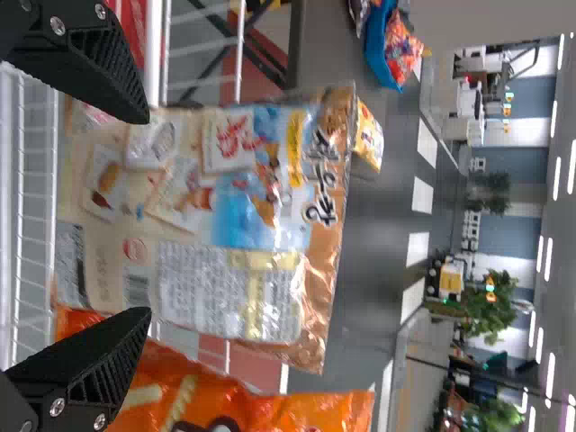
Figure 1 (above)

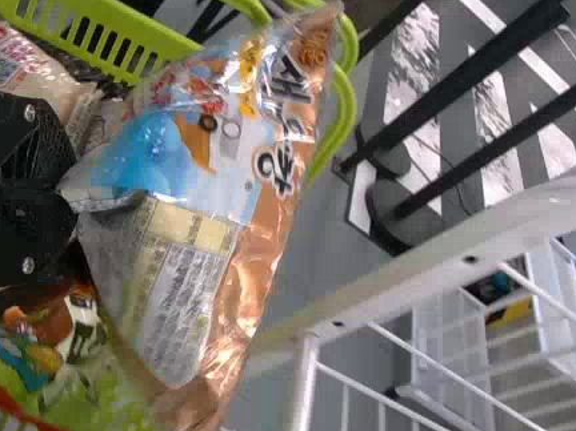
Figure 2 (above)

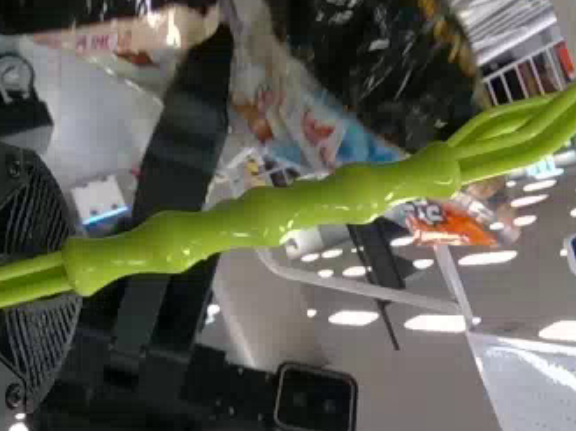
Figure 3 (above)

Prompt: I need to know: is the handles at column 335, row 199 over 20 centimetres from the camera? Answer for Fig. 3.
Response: no

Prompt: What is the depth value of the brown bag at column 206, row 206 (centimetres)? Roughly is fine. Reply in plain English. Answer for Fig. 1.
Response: It's roughly 19 centimetres from the lens.

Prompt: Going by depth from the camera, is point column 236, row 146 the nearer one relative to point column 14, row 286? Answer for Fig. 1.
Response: yes

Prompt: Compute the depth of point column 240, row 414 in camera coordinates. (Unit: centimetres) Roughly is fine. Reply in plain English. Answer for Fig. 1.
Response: That's 21 centimetres.

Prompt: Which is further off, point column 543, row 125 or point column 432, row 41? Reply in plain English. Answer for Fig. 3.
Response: I think point column 432, row 41.

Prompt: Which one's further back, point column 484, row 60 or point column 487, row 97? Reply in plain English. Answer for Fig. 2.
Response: It's point column 487, row 97.

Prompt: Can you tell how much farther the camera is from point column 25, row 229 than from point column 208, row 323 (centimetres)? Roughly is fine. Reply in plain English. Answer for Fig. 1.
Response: Point column 25, row 229 is 3 centimetres farther back.

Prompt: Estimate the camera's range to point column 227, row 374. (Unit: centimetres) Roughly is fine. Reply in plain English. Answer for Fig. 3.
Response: That's 34 centimetres.

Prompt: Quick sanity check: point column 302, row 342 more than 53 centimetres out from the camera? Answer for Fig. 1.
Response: no

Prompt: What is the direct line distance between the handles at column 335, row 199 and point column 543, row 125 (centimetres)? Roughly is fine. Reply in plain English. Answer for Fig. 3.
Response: That's roughly 5 centimetres.

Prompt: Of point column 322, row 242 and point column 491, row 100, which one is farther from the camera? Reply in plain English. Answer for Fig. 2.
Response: I think point column 491, row 100.

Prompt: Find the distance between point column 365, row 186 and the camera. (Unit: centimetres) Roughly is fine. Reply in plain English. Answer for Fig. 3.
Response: Approximately 14 centimetres.

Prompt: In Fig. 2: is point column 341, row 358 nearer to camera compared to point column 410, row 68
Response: yes

